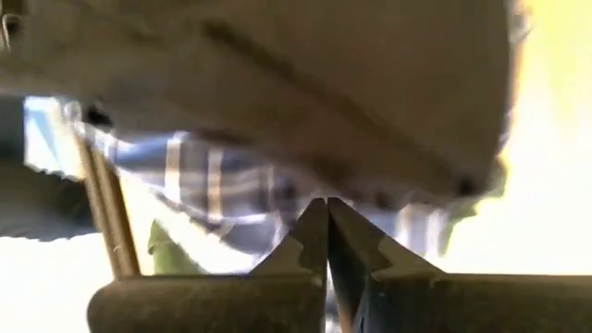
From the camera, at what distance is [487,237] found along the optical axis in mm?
230

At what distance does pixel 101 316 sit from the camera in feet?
0.115

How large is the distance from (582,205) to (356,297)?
0.806 feet

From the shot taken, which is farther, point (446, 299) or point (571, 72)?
point (571, 72)

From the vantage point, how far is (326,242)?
72mm

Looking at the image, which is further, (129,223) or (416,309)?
(129,223)

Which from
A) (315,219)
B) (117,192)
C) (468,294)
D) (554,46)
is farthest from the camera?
(117,192)

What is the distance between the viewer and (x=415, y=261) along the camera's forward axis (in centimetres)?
6.3

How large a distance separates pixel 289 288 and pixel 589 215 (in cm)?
28.6

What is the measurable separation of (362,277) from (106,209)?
262 millimetres

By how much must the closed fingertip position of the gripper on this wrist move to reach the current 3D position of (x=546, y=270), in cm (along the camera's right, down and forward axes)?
(18.1, 6.1, 11.8)

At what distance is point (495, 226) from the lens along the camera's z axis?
0.228 metres

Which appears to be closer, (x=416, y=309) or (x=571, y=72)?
(x=416, y=309)

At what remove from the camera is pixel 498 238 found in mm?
229

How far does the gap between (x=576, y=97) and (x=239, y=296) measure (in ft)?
0.904

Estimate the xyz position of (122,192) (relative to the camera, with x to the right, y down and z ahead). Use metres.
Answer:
(-0.148, 0.022, 0.253)

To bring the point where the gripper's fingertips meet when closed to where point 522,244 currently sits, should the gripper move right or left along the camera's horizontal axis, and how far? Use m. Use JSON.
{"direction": "right", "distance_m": 0.164}

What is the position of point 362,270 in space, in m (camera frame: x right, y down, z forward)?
(0.014, 0.022, 0.065)

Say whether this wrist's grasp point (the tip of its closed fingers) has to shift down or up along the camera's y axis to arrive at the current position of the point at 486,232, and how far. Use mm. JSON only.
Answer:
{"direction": "down", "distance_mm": 32}

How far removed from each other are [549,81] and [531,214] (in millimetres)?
97

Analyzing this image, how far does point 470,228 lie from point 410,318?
0.221m

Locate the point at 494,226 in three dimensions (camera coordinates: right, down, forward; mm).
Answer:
(153, 45, 228)

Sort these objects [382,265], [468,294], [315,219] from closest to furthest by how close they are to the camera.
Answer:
[468,294] → [382,265] → [315,219]

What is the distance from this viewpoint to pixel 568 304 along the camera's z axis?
0.034 m

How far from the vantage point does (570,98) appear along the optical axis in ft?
0.685

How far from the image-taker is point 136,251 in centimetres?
25.9

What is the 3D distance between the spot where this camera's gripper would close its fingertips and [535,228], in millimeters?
209
